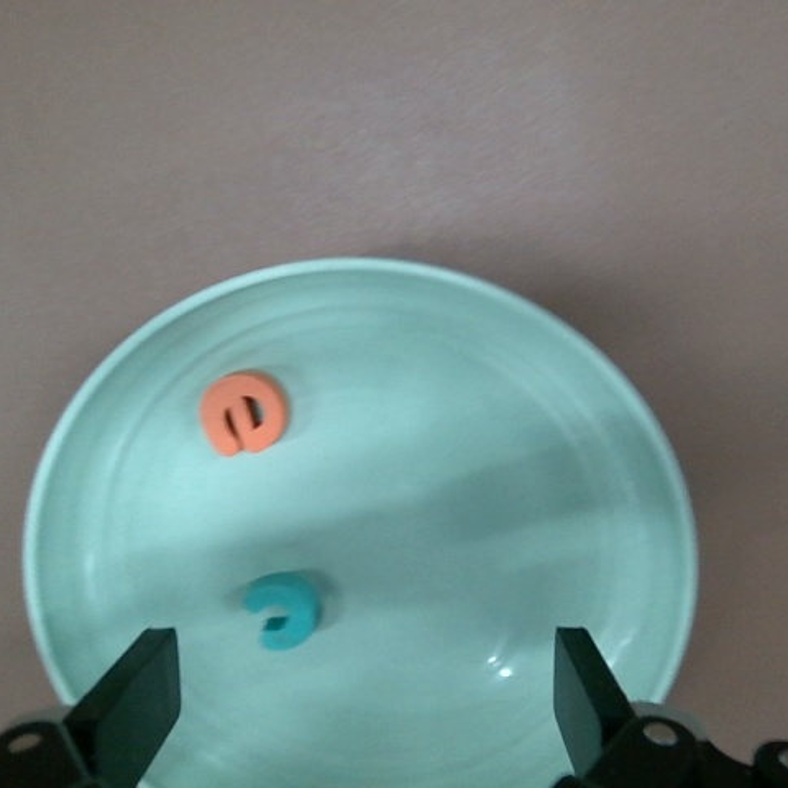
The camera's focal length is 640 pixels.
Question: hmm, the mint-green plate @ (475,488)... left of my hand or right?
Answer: Right.

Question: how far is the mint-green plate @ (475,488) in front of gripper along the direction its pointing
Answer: 0.039 m.

